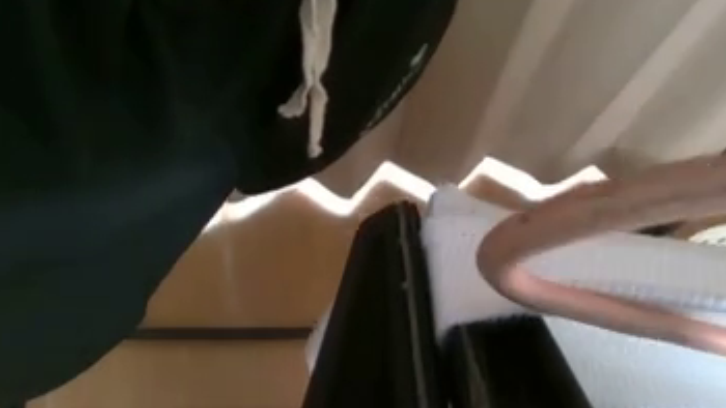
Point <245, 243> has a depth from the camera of 116.9 centimeters.
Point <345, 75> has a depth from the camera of 44.2 centimeters.
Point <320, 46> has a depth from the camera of 34.7 centimeters.
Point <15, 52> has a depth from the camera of 20.6 centimeters.
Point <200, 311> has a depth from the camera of 109.7 centimeters.
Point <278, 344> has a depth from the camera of 109.8 centimeters.
